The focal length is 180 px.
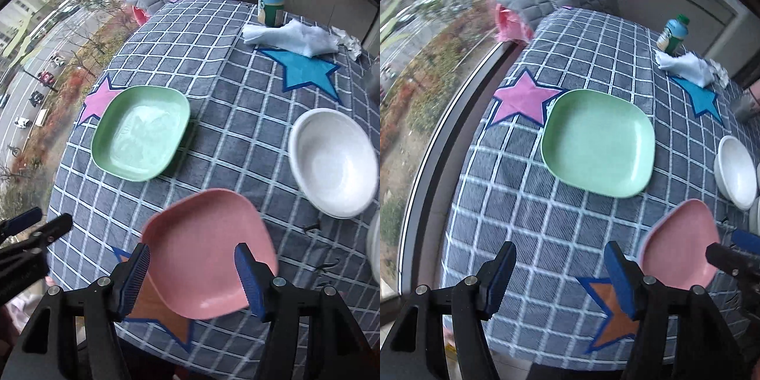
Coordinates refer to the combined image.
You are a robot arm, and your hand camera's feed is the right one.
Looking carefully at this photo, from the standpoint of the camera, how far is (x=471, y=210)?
0.187 meters

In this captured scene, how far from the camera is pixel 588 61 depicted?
248mm

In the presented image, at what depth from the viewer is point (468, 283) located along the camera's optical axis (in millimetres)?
65

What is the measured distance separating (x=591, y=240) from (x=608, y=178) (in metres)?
0.074

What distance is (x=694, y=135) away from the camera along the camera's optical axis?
0.788ft

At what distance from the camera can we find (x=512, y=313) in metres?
0.172

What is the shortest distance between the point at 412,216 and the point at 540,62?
70.9 cm

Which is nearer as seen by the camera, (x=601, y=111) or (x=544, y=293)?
(x=544, y=293)

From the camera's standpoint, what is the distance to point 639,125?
227 millimetres

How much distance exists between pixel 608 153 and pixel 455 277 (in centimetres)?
24.7

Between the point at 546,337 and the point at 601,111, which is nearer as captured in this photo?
the point at 546,337

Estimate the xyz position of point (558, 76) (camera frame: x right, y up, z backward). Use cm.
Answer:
(-1.4, 17.2, -23.2)

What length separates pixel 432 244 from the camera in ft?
1.960

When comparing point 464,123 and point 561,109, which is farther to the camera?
point 464,123

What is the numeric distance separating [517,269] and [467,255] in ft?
0.209

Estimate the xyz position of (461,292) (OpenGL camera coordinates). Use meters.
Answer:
(-0.047, -0.044, -0.058)

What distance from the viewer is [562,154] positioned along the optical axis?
8.24 inches
